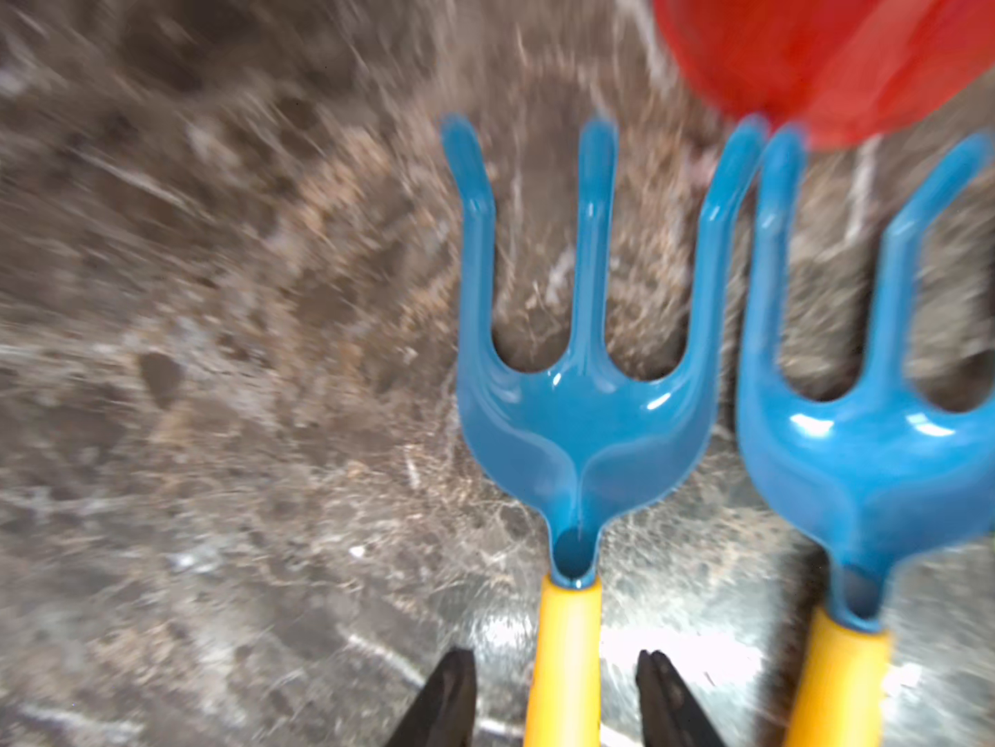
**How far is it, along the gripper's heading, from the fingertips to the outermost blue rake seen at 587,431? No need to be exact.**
5 cm

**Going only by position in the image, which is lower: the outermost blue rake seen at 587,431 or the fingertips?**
the fingertips

